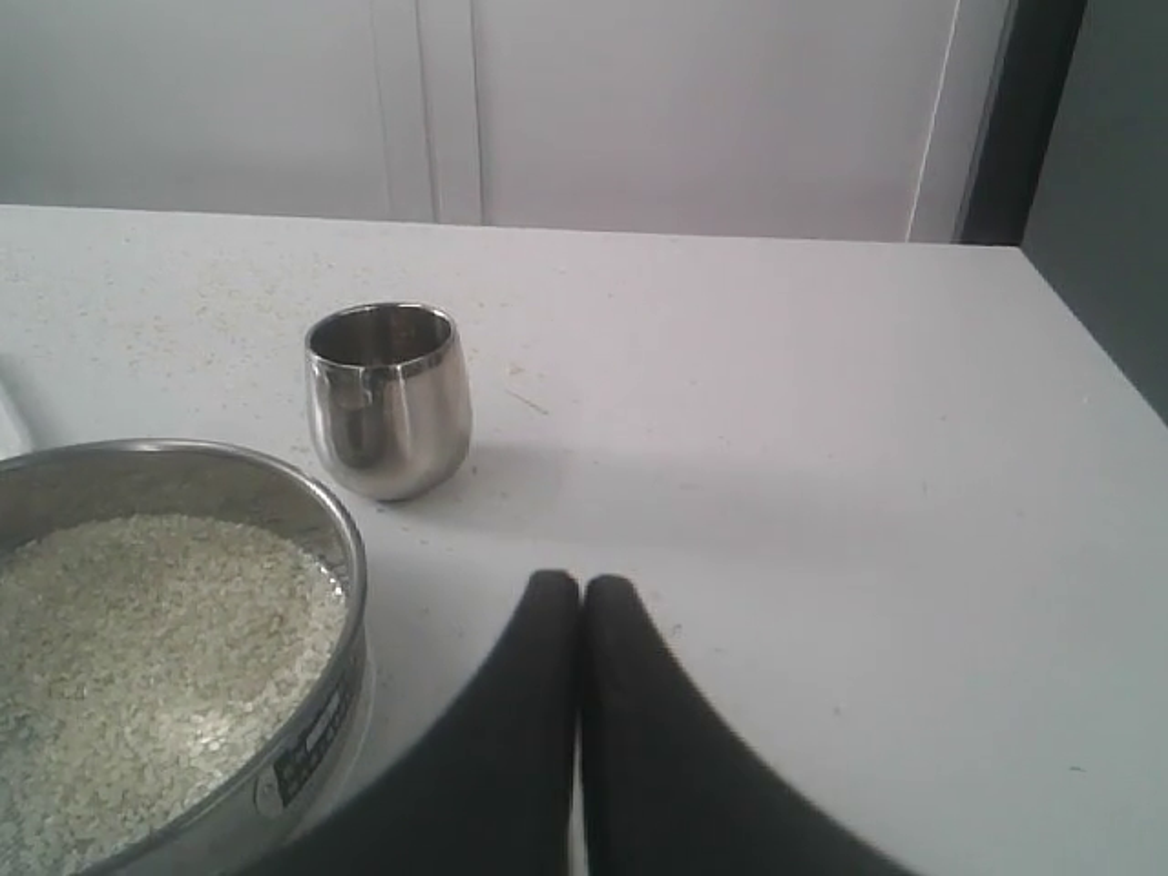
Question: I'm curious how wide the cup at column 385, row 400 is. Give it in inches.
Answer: approximately 2.8 inches

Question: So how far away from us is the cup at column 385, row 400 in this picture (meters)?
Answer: approximately 0.384 meters

